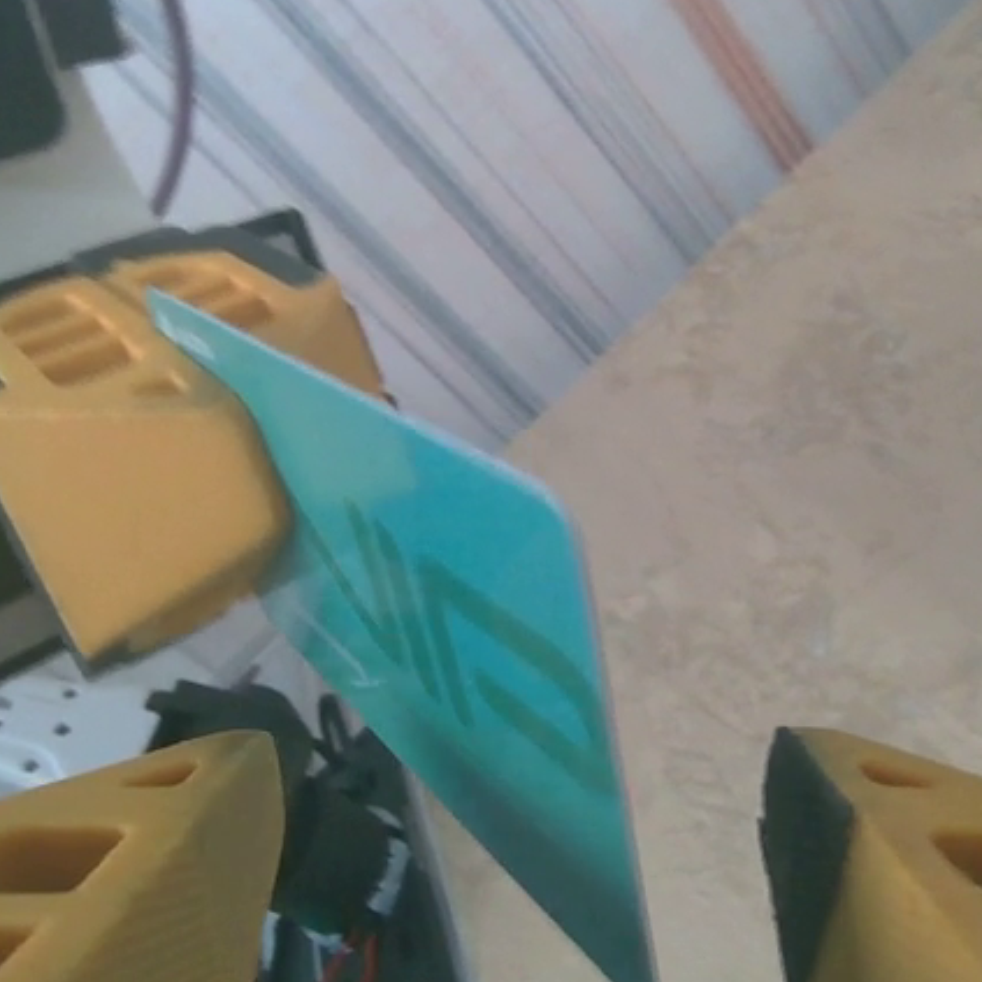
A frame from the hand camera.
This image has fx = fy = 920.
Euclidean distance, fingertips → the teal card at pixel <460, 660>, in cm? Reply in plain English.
Measured at the fingertips, my distance to the teal card at pixel <460, 660> is 2.2 centimeters.
